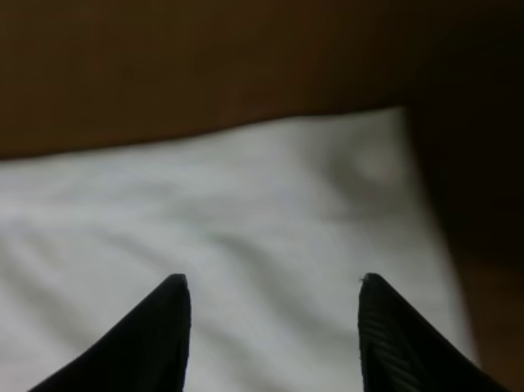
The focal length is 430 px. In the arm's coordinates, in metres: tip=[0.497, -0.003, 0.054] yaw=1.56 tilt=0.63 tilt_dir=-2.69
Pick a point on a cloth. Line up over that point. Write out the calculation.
Cloth: at (13, 251)
Spot straight below the gripper: (328, 270)
Error right in the picture ≈ -0.147 m
Error up in the picture ≈ 0.000 m
Picture right, in the arm's axes = (cos(yaw), sin(yaw)) = (cos(1.56), sin(1.56)) = (0.011, 1.000)
Picture up, in the arm's axes = (-sin(yaw), cos(yaw)) = (-1.000, 0.011)
Move = error right · picture right + error up · picture up = -0.147 · (0.011, 1.000) + 0.000 · (-1.000, 0.011) = (-0.002, -0.147) m
Target = tip + move = (0.497, -0.003) + (-0.002, -0.147) = (0.495, -0.150) m
Length of the move = √((-0.002)² + (-0.147)²) = 0.147 m
Lined up before the move (within 0.02 m)? 0.147 ≥ 0.02, so no
